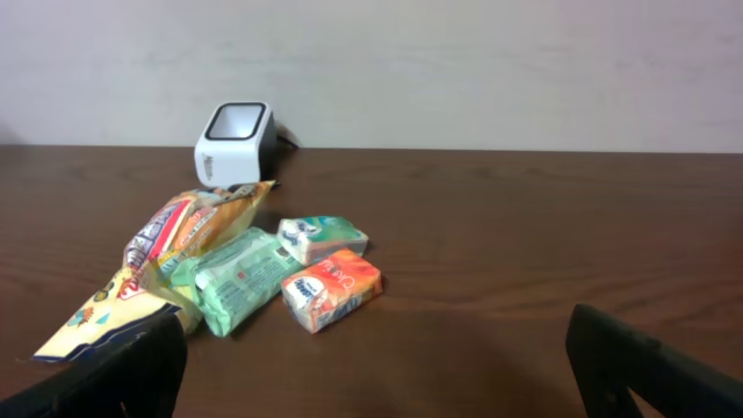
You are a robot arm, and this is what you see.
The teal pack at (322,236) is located 25 cm from the end effector's fingertips.
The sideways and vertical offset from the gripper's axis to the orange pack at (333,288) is 3 cm to the left and 11 cm down.
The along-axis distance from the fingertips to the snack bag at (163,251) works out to 19 cm.
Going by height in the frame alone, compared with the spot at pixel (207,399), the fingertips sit higher.
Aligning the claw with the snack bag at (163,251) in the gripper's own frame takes 17 cm to the left and 9 cm down.
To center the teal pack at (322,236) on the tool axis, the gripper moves 4 cm to the left and 9 cm down.
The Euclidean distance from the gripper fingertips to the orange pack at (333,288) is 21 cm.
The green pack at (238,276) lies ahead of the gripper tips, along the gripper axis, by 18 cm.
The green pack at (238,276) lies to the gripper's left.
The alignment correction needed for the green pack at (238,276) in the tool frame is 11 cm to the left and 11 cm down.
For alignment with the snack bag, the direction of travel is left.
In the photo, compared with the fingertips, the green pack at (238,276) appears higher.
